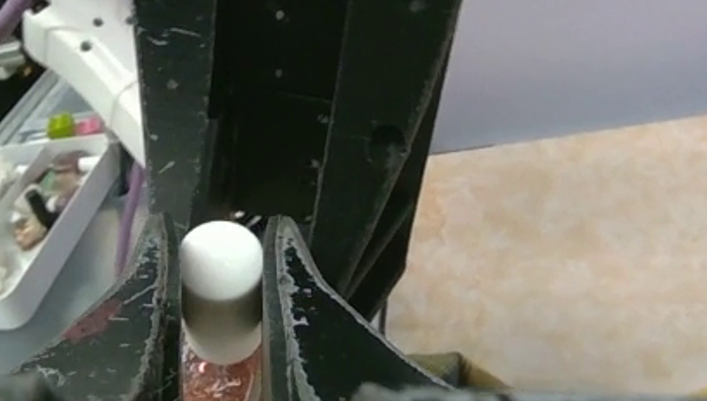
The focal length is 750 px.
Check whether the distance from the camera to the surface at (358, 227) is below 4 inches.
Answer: no
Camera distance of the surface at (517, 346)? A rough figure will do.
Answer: 21 inches
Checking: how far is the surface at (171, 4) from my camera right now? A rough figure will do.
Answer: 6 inches
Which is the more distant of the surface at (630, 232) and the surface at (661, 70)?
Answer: the surface at (661, 70)
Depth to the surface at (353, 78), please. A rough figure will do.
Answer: 6 inches
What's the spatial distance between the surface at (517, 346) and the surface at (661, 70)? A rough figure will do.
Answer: 13 inches
